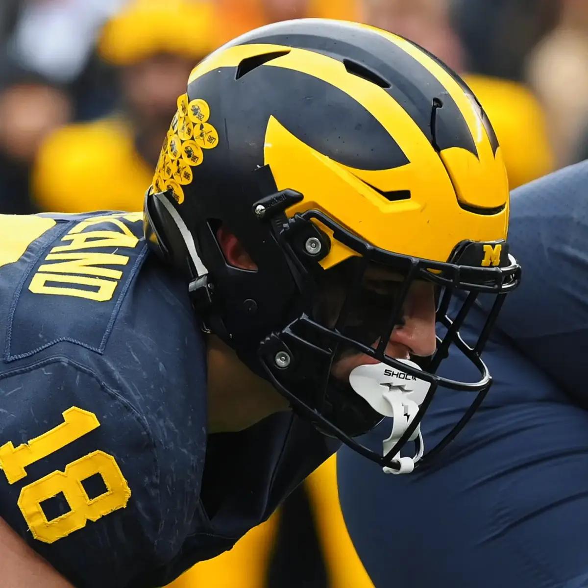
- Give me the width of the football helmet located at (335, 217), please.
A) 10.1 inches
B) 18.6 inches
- A
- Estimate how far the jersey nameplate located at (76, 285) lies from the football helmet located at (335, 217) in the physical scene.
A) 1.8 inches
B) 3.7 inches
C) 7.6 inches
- C
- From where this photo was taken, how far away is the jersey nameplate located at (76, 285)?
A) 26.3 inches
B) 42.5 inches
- B
